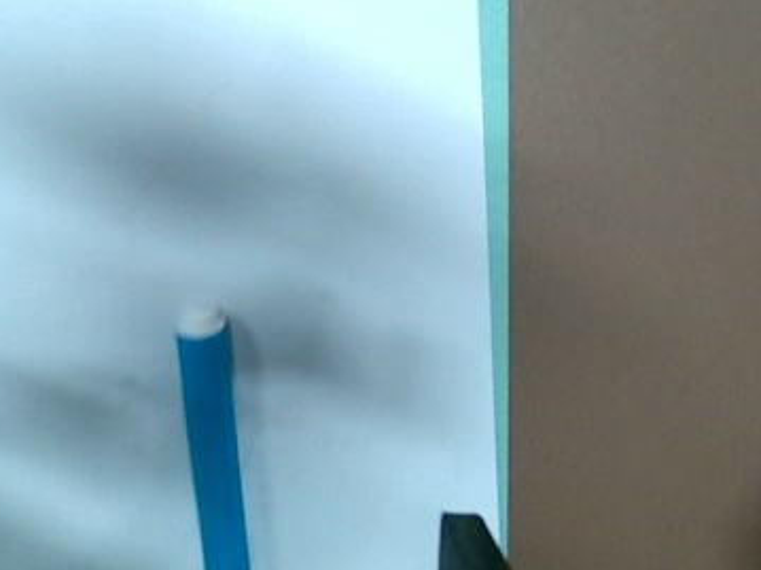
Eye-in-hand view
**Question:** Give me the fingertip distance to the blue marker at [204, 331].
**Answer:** roughly 9.2cm

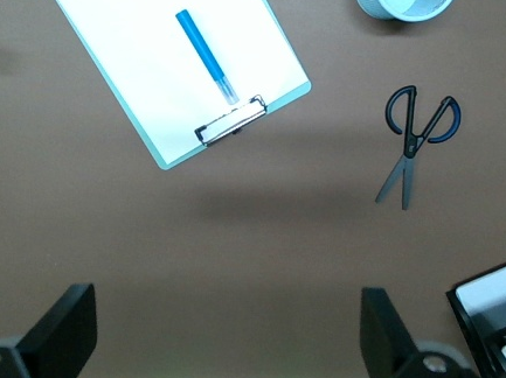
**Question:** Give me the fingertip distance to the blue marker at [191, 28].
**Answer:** roughly 42.7cm

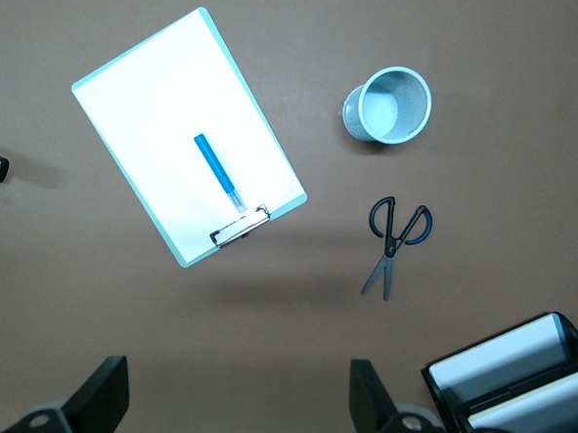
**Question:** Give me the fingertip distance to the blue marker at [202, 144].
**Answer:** roughly 42.7cm

